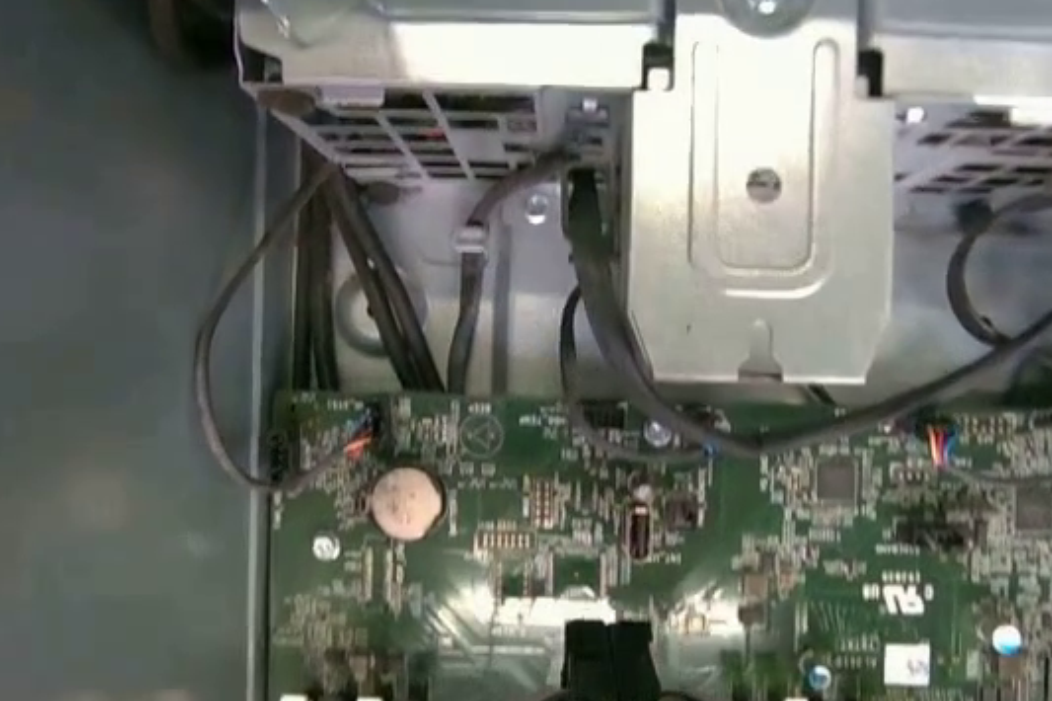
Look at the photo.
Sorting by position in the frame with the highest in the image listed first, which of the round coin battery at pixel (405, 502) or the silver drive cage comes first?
The silver drive cage
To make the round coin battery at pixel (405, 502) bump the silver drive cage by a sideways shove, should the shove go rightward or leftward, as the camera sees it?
Rightward
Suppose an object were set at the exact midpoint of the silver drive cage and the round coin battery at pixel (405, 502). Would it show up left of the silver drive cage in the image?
Yes
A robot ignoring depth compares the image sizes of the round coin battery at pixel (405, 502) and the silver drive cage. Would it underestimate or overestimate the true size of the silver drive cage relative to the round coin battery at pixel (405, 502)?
Overestimate
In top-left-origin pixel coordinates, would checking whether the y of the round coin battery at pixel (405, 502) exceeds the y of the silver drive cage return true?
Yes
